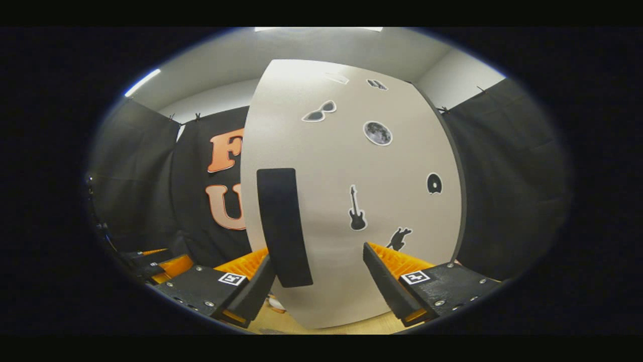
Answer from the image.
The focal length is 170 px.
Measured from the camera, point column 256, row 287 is 2.7 inches away.
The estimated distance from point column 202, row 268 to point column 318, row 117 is 7.6 inches.
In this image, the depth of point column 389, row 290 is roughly 2.7 inches.
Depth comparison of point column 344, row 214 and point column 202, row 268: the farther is point column 344, row 214.
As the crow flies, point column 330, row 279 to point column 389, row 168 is 6.1 inches.
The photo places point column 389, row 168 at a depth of 7.0 inches.
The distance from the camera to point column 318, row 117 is 6.7 inches.
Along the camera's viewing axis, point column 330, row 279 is 5.5 inches out.
